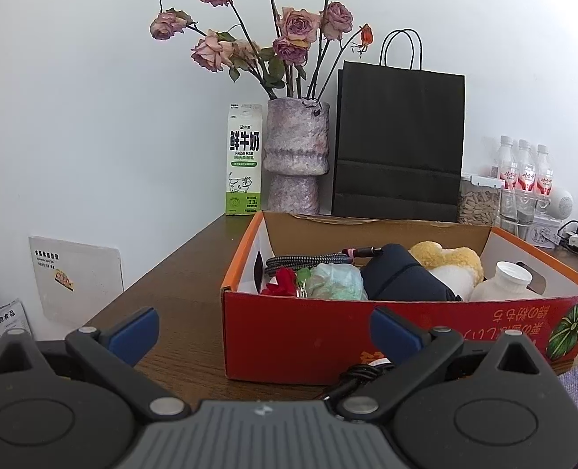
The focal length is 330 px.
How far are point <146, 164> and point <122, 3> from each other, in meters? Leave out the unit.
0.480
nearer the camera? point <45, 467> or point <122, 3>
point <45, 467>
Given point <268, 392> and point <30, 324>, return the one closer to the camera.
point <268, 392>
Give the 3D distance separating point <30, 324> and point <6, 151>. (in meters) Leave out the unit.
0.708
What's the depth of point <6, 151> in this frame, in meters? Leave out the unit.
0.823
